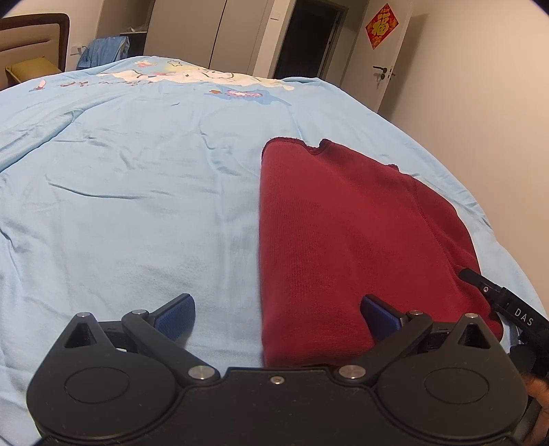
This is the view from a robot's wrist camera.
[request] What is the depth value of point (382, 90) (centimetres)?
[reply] I'd estimate 187.2 cm.
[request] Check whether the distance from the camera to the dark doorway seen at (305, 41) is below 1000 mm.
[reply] No
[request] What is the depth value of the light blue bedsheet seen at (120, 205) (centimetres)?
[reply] Close to 20.8 cm.
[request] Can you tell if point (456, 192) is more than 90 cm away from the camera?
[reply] No
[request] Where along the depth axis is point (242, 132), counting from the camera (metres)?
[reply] Approximately 0.418 m.
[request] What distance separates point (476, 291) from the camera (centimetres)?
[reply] I'd say 18.9 cm.
